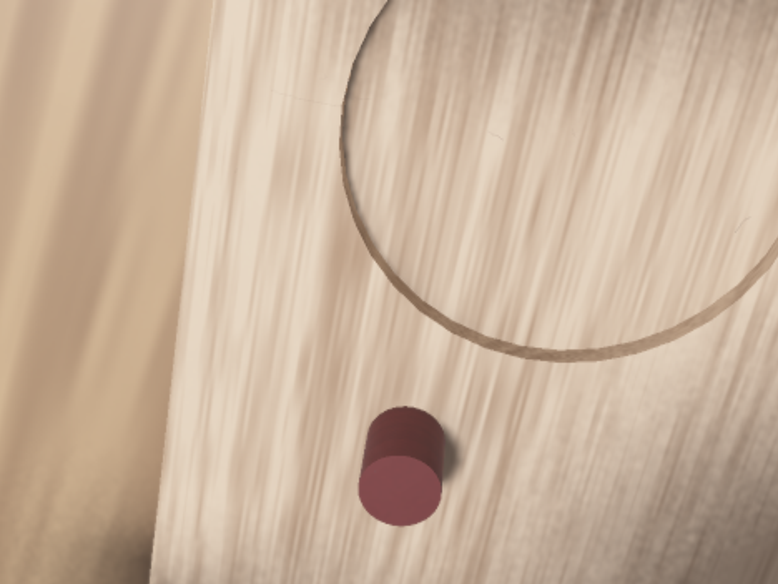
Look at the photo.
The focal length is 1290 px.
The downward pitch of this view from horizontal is 66 degrees.
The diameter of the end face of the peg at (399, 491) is 0.009 metres.
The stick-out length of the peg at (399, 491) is 0.011 metres.
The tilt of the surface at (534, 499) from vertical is 90 degrees.
